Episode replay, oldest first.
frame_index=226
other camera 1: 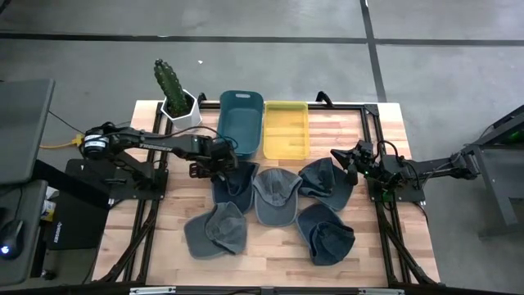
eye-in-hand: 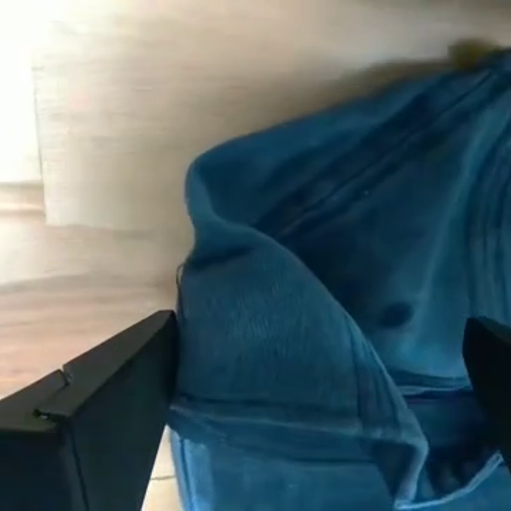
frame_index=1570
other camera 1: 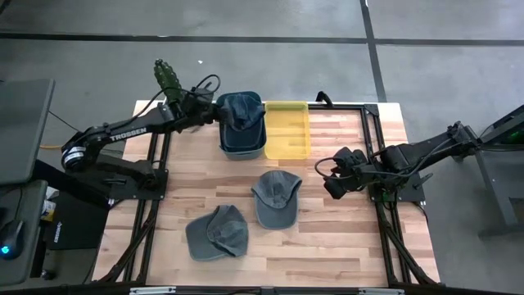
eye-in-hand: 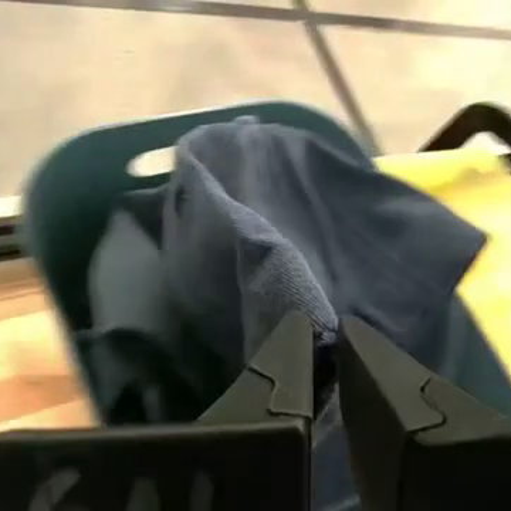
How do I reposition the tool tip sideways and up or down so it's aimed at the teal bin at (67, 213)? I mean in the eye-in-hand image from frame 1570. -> Slide 4.6 in left and 0.1 in up.
